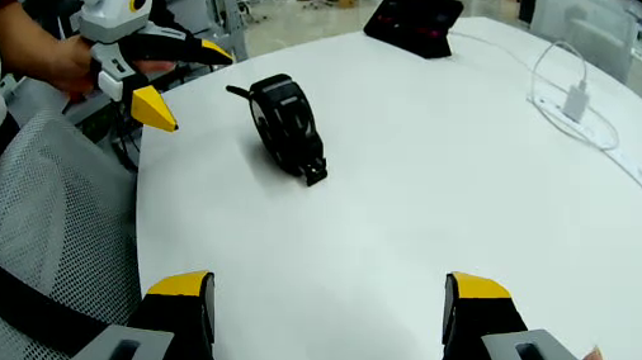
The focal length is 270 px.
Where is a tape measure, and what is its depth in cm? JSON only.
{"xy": [286, 123], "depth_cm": 24.3}
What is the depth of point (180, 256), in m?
0.196
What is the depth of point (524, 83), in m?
0.410
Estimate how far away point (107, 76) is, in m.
0.156
